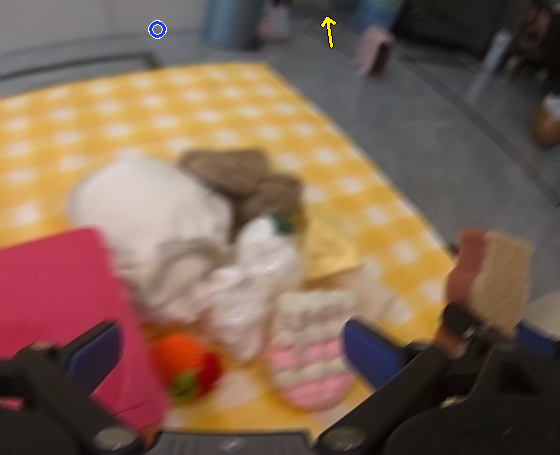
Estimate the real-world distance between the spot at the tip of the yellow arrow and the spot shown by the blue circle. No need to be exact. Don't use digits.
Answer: One hundred twenty-four centimetres.
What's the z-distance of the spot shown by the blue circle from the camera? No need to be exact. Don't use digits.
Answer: One hundred fifty-two centimetres.
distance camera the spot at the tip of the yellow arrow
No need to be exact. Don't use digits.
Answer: Two hundred twenty-nine centimetres.
